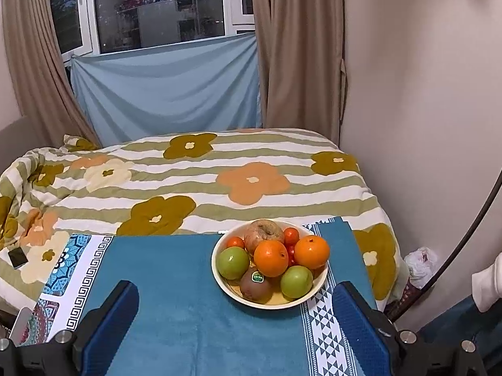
The depth of the table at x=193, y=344 is 33.5 cm.
The depth of the bowl is 36.9 cm.
The depth of the fruits is 36.0 cm.
Width-wise, one of the fruits comes in at 5.3 cm.
